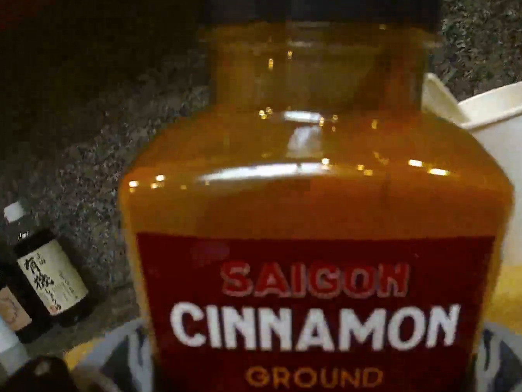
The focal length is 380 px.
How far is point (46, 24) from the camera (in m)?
0.507
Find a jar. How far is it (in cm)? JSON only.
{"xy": [312, 243], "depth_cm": 6.8}
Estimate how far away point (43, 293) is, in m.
0.528
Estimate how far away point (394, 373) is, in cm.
7.8
